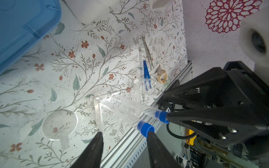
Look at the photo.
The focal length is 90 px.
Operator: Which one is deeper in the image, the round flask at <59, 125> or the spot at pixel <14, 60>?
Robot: the round flask at <59, 125>
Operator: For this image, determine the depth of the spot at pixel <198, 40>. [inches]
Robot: about 21.7 in
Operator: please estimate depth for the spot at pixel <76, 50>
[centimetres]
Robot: about 20.2 cm
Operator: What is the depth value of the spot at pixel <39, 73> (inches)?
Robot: about 6.6 in
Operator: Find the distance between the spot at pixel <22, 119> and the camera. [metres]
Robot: about 0.161 m
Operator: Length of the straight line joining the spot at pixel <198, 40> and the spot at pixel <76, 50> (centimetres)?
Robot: about 65.9 cm
